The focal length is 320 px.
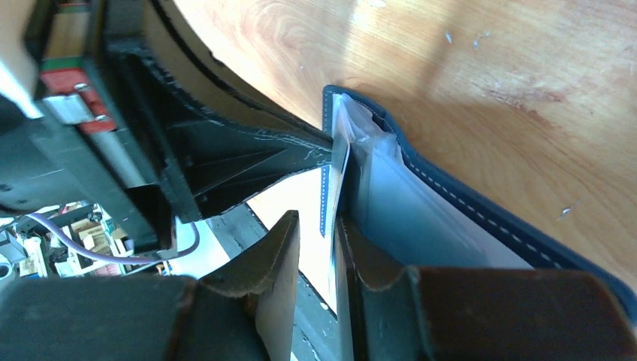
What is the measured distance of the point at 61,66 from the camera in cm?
7.3

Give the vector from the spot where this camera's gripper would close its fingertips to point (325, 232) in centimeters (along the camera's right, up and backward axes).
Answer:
(1.3, -1.9, -7.8)

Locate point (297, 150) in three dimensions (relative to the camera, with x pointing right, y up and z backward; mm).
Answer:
(-9, 14, -162)

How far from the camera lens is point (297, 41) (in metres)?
0.19

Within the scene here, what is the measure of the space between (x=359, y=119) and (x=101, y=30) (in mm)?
104

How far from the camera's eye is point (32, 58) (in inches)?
3.03

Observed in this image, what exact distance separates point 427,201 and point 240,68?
0.20 metres

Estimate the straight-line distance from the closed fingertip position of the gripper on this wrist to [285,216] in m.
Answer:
0.02

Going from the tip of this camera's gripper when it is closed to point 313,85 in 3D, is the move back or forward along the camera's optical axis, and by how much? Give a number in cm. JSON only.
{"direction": "forward", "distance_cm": 3.9}

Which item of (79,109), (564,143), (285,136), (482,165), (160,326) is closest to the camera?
(160,326)

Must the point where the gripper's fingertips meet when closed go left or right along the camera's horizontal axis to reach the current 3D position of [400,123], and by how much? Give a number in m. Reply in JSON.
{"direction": "right", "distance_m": 0.045}

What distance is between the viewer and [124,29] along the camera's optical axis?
0.08 metres

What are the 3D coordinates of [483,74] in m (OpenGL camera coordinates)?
(0.060, 0.037, -0.114)

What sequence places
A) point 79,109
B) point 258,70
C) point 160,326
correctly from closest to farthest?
point 160,326 < point 79,109 < point 258,70

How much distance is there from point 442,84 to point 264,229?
223mm

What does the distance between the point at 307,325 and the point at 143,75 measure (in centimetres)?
26.1

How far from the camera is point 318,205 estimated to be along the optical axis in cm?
22.4

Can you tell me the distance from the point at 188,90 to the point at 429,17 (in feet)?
0.30

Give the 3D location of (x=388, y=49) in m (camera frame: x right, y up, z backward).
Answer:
(0.032, 0.057, -0.142)

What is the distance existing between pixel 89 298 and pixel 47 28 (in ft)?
0.27

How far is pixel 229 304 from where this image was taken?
44 millimetres

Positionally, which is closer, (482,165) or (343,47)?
(482,165)

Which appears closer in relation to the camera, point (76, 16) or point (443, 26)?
point (76, 16)

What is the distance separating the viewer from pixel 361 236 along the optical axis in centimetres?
10.6

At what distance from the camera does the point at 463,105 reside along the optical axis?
0.12 metres

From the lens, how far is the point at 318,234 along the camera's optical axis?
0.23 m
